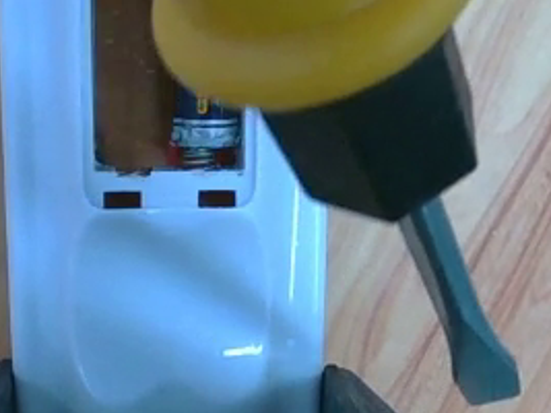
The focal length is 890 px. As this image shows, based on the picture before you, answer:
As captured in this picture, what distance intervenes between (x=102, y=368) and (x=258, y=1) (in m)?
0.094

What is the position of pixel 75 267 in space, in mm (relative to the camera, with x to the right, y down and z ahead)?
(-29, 9, 128)

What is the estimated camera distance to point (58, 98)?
0.125m

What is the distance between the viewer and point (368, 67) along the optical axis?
1.91 inches

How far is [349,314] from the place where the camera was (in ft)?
0.527

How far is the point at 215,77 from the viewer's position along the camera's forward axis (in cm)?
5.1

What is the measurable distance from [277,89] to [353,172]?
11mm

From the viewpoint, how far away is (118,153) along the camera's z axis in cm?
12.8

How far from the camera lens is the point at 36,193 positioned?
126 mm

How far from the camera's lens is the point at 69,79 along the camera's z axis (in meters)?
0.125

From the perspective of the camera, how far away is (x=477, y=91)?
163 mm

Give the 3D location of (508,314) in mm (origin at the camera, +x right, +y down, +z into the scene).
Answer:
(42, 20, 168)

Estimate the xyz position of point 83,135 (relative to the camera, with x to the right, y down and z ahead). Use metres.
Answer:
(-0.028, -0.010, 0.126)

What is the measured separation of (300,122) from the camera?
0.179ft
